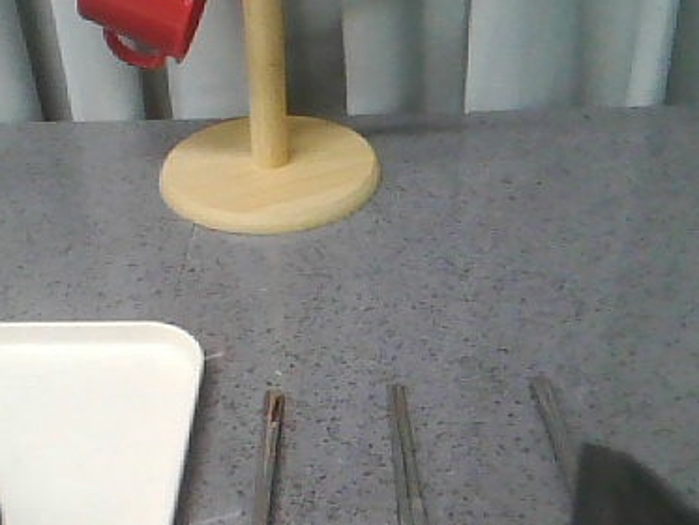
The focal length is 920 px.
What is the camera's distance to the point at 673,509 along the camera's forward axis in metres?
0.102

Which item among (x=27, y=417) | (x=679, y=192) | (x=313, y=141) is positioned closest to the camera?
(x=27, y=417)

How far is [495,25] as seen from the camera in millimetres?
678

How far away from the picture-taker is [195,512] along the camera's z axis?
0.385 m

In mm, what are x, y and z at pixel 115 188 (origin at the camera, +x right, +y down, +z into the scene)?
(-159, -50, 618)

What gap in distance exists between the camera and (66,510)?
38.4 centimetres

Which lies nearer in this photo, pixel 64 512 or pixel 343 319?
pixel 64 512

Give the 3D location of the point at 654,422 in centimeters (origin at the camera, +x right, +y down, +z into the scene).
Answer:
(13.8, 7.3, 43.1)

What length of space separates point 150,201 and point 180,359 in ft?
0.567

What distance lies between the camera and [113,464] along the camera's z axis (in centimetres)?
40.6

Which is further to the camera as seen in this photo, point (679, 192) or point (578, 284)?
point (679, 192)

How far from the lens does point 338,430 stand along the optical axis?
42.7 centimetres

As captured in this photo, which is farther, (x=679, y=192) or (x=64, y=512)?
(x=679, y=192)

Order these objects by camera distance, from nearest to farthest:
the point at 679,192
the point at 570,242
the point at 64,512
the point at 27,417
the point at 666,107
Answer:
the point at 64,512 → the point at 27,417 → the point at 570,242 → the point at 679,192 → the point at 666,107

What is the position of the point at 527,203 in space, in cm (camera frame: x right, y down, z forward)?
(11.2, -3.7, 59.5)

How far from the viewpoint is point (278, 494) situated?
0.395 m

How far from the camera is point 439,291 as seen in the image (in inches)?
20.32

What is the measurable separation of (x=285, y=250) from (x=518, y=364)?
0.530 ft

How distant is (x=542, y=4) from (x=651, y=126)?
11.5 centimetres

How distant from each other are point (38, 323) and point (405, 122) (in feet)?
1.054

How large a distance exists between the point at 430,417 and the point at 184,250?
0.655ft

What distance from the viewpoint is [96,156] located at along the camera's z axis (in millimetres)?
655

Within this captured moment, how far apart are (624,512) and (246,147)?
1.829 feet
